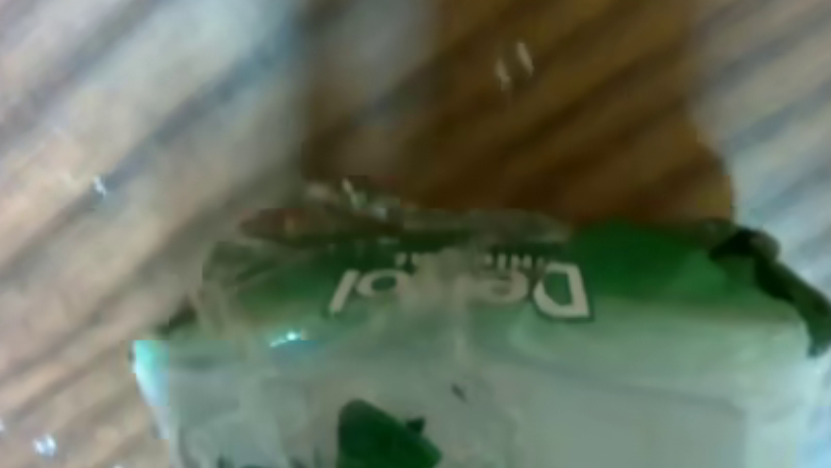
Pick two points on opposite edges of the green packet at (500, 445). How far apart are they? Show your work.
True span ≈ 5.5 cm
Endpoints: (172, 445), (796, 445)
Span in the image = 796 - 172 = 624 px
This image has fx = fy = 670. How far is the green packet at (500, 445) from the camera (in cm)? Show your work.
Distance from the camera = focal length * true span / span in the image = 670 * 5.5 / 624 = 5.9 cm
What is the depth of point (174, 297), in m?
0.076
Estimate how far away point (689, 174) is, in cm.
6.9
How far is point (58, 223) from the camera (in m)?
0.071
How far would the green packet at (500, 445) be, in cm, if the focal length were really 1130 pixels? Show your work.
Distance from the camera = focal length * true span / span in the image = 1130 * 5.5 / 624 = 10.0 cm
